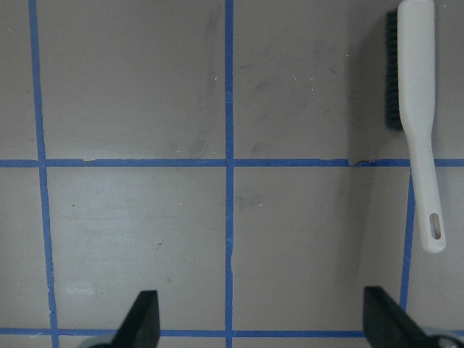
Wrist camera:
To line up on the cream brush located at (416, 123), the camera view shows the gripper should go up.
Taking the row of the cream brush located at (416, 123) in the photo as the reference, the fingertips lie below it.
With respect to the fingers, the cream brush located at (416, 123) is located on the right.
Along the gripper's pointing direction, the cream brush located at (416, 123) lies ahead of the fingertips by 9 inches.
